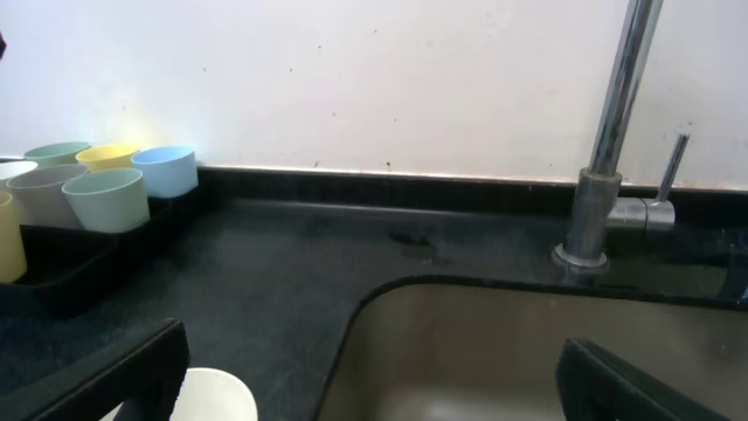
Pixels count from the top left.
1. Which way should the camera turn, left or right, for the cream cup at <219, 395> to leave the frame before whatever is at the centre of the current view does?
right
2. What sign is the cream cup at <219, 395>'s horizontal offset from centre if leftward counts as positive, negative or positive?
positive
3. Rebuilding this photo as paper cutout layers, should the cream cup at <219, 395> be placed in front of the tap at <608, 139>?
yes
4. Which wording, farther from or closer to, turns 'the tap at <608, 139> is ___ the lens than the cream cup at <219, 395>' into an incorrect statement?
closer to
